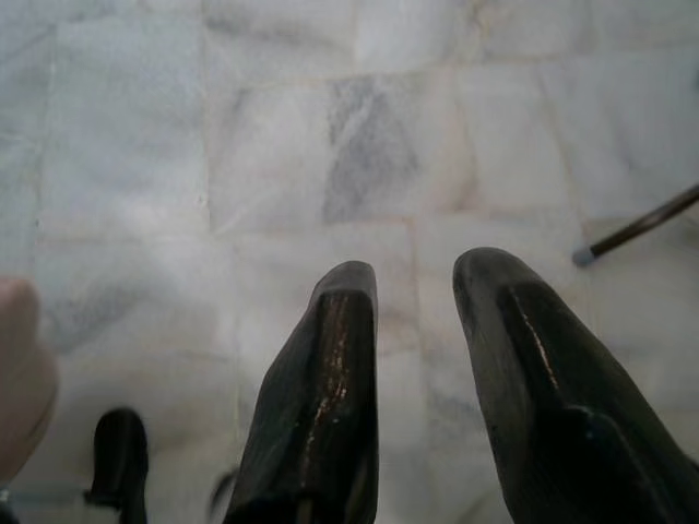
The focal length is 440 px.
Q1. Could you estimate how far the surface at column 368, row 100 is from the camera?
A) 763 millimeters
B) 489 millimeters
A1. A

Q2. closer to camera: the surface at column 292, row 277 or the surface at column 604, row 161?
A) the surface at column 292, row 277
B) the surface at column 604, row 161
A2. A

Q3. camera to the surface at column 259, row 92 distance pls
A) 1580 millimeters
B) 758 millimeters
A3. B

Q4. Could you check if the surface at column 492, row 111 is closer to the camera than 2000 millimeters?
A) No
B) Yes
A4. B

